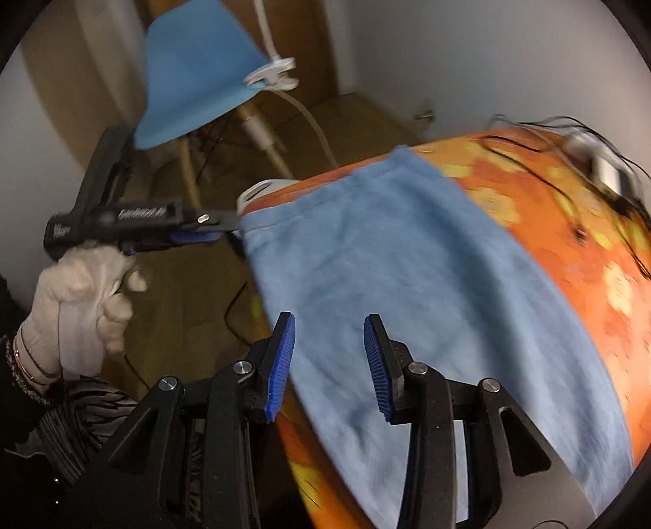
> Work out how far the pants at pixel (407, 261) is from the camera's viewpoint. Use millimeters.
Around 223 millimeters
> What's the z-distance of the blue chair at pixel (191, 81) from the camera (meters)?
Around 0.560 meters
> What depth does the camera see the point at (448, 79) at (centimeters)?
Around 54.9 centimeters
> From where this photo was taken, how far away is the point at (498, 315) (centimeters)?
Around 16.4 centimeters
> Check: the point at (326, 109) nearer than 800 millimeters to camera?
No
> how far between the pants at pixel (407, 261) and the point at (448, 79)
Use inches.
Around 27.8 inches
